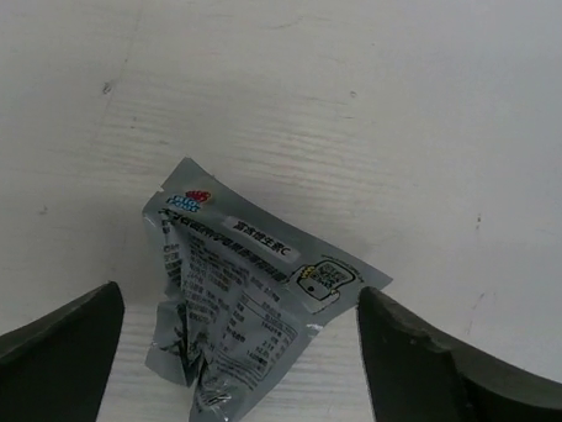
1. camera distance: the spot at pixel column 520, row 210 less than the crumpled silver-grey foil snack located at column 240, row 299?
No.
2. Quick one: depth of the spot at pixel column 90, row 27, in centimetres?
17.0
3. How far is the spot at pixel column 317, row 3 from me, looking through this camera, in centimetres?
18.0
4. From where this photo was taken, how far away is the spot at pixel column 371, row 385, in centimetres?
13.1
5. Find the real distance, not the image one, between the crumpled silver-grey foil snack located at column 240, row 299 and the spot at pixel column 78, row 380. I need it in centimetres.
6.6
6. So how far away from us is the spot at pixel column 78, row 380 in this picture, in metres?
0.109
